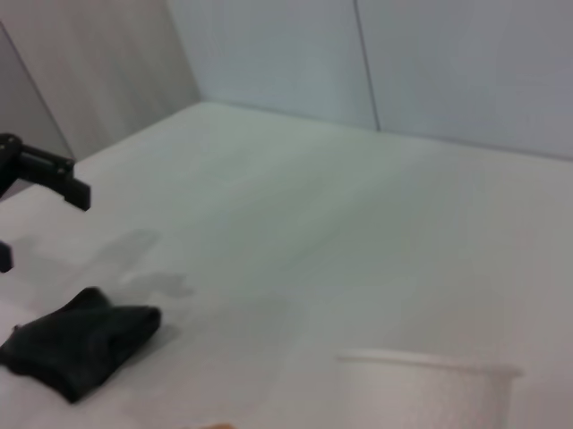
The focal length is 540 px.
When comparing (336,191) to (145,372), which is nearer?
(145,372)

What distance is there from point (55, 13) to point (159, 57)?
0.246m

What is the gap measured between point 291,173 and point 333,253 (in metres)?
0.163

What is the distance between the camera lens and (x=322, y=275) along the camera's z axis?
0.416 meters

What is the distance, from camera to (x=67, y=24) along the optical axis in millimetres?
1165

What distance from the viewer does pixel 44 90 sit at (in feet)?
4.242

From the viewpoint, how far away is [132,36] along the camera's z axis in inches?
44.52

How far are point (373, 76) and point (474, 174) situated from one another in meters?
0.157

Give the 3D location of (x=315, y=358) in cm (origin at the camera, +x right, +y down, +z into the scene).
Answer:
(1.5, 9.1, 34.5)

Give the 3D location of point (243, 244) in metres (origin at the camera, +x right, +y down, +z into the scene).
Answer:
(-0.044, 0.025, 0.483)

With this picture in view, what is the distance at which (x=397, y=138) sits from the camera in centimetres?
58.4

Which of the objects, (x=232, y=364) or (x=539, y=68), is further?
(x=539, y=68)

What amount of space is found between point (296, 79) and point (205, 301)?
34.7 centimetres

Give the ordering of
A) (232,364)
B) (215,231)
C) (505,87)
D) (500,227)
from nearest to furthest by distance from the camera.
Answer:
(232,364) < (500,227) < (505,87) < (215,231)

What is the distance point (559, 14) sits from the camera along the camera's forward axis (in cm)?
39.5

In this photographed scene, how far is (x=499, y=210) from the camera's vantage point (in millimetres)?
431

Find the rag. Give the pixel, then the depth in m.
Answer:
[81, 349], 0.376 m

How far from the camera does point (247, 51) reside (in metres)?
0.715
